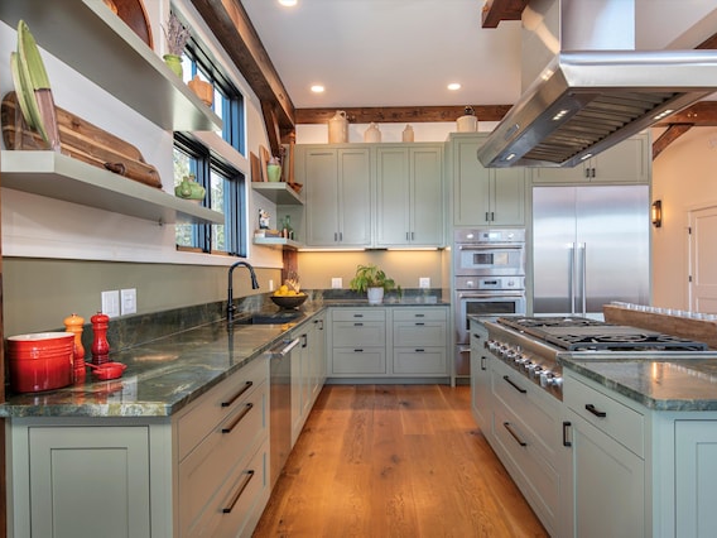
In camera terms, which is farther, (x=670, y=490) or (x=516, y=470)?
(x=516, y=470)

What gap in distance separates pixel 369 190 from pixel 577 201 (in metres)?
2.14

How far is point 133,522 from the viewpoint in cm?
109

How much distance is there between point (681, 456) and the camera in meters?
1.08

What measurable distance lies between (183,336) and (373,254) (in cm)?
305

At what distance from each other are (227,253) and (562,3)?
262 cm

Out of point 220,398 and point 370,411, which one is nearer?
point 220,398

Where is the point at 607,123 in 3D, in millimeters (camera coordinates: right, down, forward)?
(1210, -707, 2009)

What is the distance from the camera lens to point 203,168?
283cm

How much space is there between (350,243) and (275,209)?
897 mm

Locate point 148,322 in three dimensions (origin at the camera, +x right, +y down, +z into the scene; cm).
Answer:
(-99, 25, 198)

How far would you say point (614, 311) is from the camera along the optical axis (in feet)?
7.77

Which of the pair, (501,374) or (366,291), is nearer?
(501,374)

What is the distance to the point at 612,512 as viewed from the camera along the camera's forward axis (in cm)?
127

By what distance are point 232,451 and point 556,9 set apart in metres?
2.46

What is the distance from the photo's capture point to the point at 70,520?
1.09m

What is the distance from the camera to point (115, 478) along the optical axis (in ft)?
3.57

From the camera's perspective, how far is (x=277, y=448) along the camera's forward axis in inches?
87.5

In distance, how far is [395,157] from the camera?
4.60 m

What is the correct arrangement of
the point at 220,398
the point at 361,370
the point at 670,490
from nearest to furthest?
1. the point at 670,490
2. the point at 220,398
3. the point at 361,370

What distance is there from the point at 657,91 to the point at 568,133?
538 mm

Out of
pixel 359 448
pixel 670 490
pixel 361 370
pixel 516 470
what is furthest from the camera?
pixel 361 370

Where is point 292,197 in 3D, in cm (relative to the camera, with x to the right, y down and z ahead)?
(-67, -72, 424)
